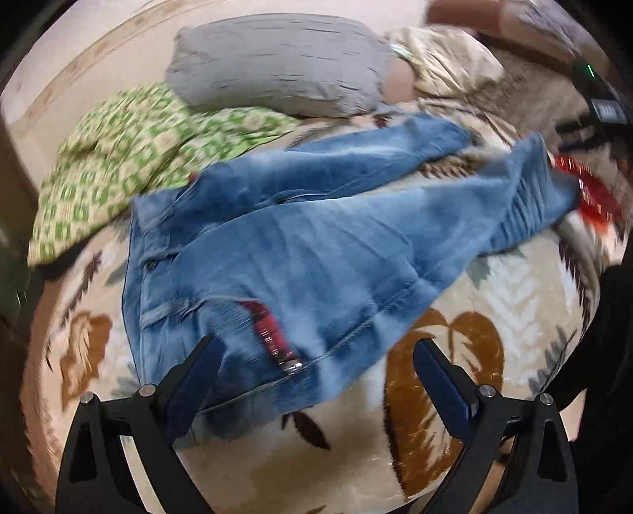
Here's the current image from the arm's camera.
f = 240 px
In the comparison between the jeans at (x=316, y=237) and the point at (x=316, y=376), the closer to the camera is the point at (x=316, y=376).
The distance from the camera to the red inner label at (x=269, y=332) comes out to 16 centimetres.
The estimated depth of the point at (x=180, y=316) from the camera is 17 centimetres.
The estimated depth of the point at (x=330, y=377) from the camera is 15 centimetres.
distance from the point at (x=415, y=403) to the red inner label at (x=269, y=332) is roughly 12 centimetres
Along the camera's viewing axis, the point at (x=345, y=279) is 18 centimetres out.
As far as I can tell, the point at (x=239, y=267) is 19 centimetres from the camera.
